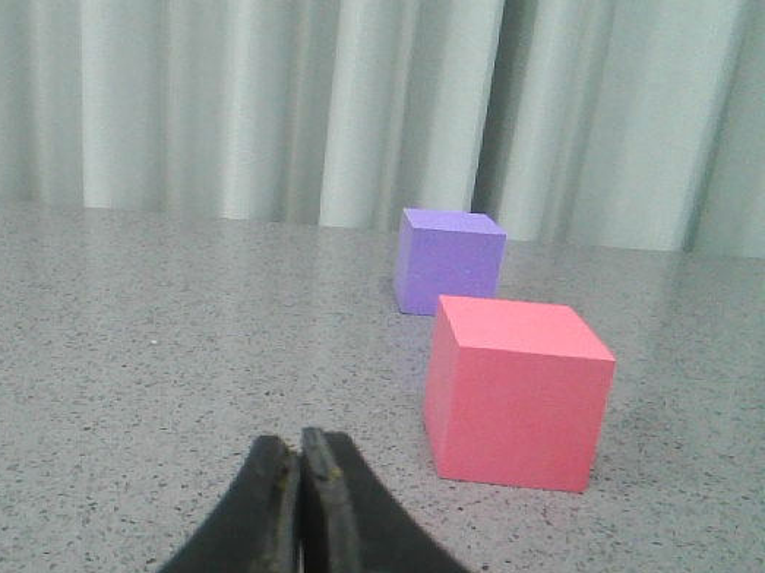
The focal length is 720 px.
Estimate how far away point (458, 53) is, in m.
0.661
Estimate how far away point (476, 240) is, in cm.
46.5
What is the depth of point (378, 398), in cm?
35.9
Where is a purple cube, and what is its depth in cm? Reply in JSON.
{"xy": [451, 262], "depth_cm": 47.1}
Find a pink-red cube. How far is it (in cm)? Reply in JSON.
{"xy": [517, 391], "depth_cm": 28.0}
